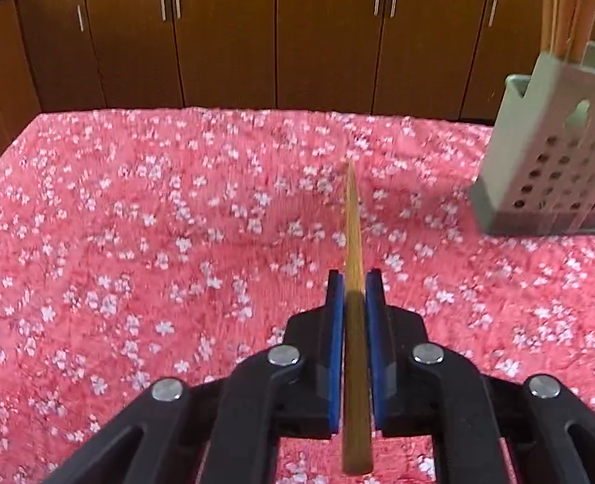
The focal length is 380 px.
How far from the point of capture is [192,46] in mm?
1210

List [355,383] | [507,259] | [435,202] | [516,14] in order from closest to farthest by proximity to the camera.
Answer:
[355,383]
[507,259]
[435,202]
[516,14]

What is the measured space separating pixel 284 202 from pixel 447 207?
125 mm

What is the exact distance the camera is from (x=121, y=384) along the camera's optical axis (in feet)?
0.607

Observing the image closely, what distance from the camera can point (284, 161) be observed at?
0.312 metres

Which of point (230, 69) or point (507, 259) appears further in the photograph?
point (230, 69)

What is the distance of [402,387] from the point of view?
0.070 m

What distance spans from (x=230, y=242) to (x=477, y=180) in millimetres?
192

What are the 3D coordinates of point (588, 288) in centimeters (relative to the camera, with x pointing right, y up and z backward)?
(20.7, -4.2, -21.3)

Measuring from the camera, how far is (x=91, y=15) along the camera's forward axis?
1088mm

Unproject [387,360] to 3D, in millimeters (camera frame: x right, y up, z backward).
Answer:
(18, -25, -74)

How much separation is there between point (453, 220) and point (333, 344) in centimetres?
21.6

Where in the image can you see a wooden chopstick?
[353, 219]

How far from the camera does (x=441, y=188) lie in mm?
288

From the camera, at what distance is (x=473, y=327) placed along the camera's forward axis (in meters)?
0.206

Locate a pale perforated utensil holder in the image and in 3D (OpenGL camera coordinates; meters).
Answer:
[571, 152], at (0.174, 0.053, -0.190)

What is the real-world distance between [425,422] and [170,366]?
0.539ft

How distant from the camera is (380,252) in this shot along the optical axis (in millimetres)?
246

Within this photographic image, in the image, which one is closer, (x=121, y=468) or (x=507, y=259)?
(x=121, y=468)
